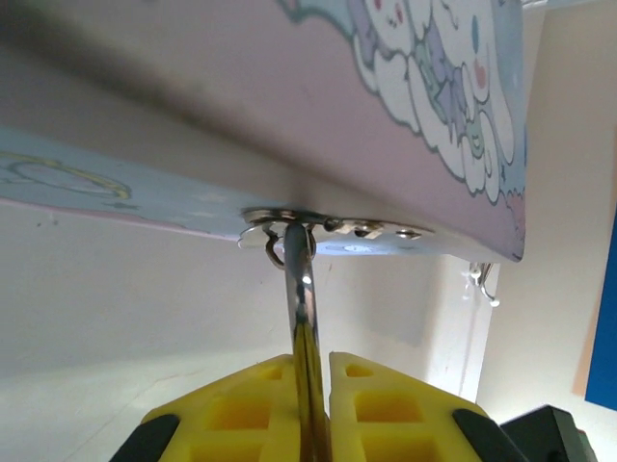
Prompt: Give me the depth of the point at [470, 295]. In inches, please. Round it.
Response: 18 inches

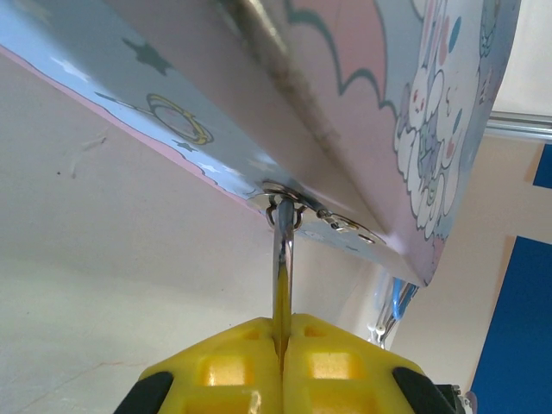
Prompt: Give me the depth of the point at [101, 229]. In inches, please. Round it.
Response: 4 inches

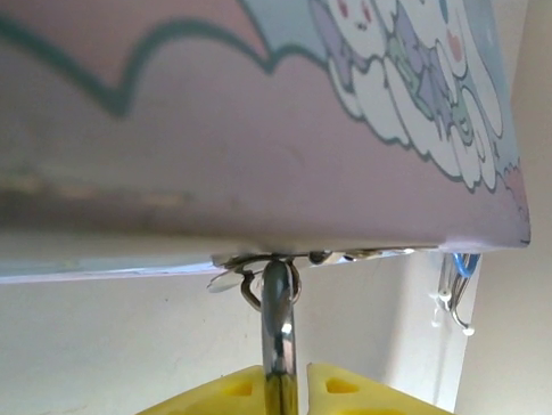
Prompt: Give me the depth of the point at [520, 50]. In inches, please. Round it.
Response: 27 inches

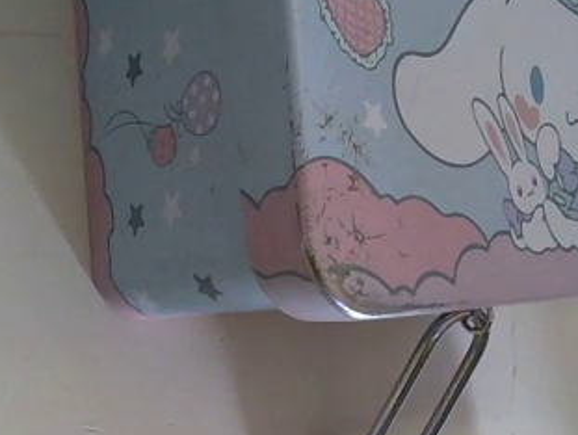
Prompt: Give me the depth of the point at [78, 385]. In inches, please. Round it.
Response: 6 inches

